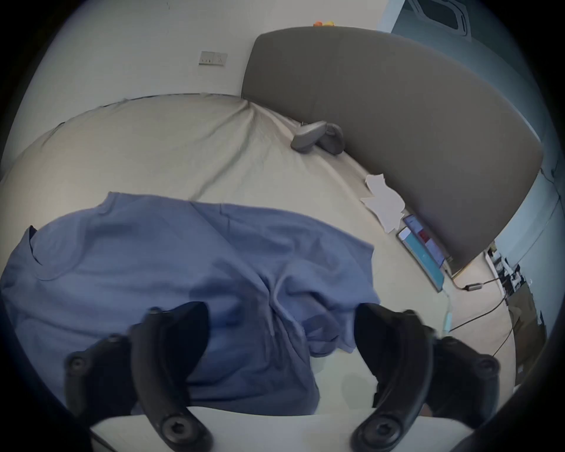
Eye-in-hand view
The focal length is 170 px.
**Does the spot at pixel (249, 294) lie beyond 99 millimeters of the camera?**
yes

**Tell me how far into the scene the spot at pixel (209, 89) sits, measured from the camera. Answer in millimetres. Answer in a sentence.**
It's about 801 millimeters away.

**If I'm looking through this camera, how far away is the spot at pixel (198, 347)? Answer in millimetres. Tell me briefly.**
Depth: 68 millimeters.

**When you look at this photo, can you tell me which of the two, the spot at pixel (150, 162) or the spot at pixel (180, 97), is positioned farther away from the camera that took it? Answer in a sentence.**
The spot at pixel (180, 97) is further away.

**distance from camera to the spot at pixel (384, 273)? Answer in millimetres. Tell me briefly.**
Around 209 millimeters.

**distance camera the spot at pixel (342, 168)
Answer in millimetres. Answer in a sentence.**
I'd say 406 millimeters.

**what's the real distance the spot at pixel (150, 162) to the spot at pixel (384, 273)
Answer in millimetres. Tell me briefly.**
roughly 409 millimeters

